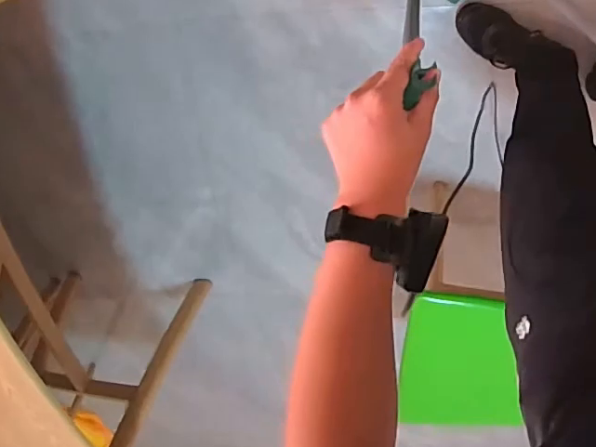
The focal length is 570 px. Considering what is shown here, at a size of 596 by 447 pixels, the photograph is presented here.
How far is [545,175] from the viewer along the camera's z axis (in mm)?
682

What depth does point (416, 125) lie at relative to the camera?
459 mm

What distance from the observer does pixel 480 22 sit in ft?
3.486

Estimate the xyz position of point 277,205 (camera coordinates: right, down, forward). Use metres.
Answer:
(-0.054, -0.046, 1.522)

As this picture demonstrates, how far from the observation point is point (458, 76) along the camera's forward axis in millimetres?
1133

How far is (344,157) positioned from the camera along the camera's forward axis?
1.537 feet

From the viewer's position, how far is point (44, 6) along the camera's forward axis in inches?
50.81

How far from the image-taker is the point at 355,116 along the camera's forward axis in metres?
0.451

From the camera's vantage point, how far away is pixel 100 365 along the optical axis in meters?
2.154

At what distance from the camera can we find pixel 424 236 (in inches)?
18.28
